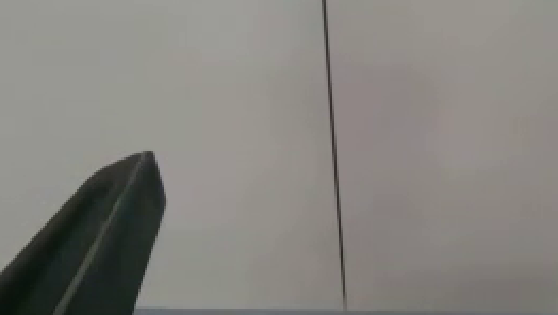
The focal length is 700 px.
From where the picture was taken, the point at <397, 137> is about 597 millimeters away.
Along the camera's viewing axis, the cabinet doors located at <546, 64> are 530 millimeters out.
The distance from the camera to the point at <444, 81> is 553 millimeters.
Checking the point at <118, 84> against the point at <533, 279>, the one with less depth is the point at <118, 84>.
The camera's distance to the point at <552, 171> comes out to 597 millimeters.
